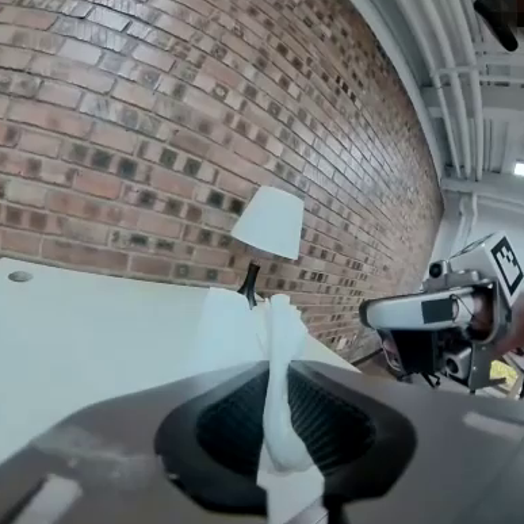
> Does the white shade at [271, 221] stretch wider than 4 inches?
Yep.
> Give me the depth of the white shade at [271, 221]. Reply in plain English.
Estimated at 21.4 inches.
